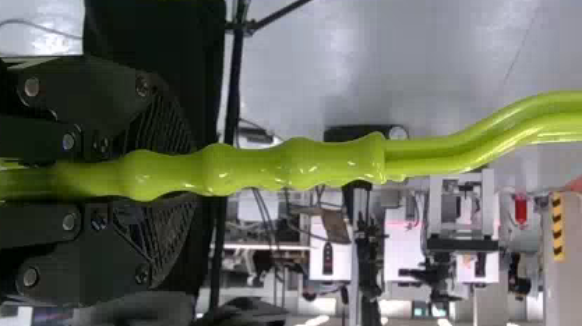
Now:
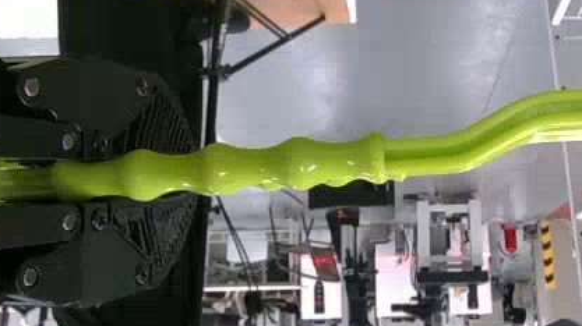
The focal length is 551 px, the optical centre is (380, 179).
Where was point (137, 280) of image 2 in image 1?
on the gripper
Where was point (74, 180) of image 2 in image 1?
moved
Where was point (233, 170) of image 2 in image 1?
moved
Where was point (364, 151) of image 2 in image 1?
moved
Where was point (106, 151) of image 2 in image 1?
on the gripper
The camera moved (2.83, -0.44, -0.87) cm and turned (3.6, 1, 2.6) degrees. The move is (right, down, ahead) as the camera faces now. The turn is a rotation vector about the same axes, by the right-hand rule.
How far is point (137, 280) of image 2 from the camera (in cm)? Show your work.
Match in image 1: it moves with the camera, so can't triangulate
Depth by eye ≈ 17.7 cm
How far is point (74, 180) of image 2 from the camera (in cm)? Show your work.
Match in image 1: it moved, so can't triangulate
Depth by eye ≈ 15.5 cm
